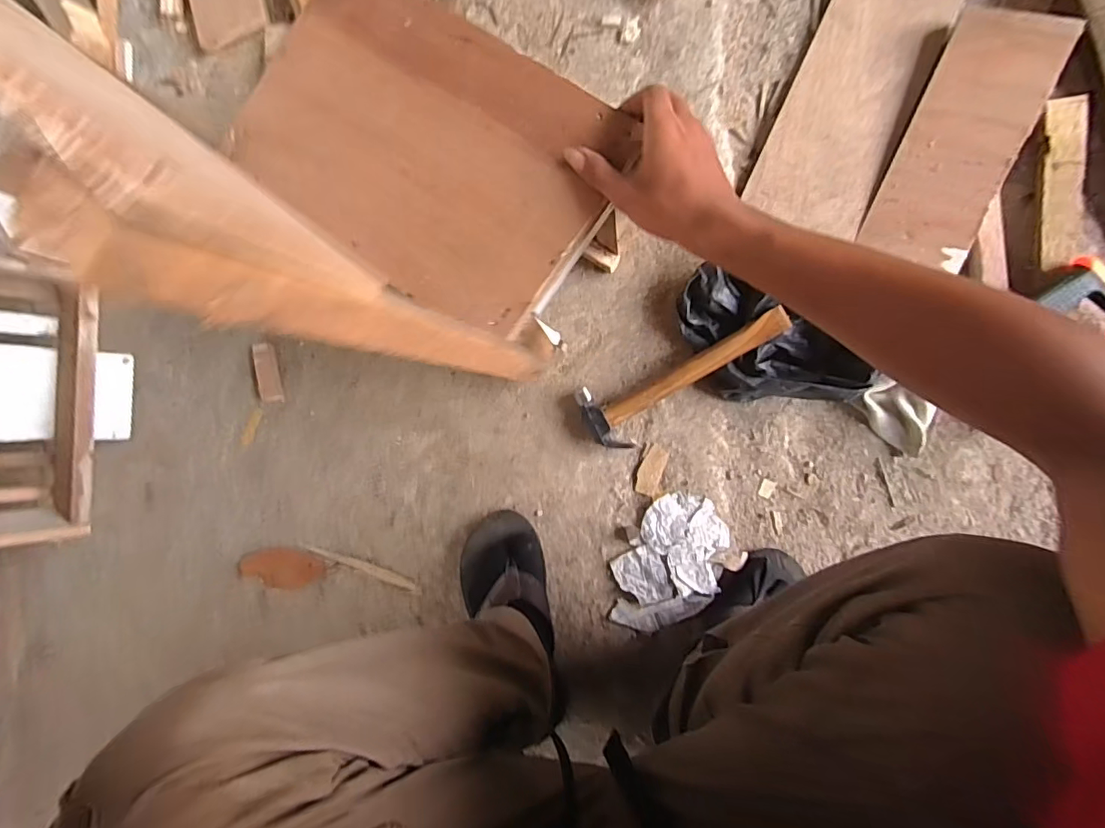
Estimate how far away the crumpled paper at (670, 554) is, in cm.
61.8
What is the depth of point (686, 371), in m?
0.57
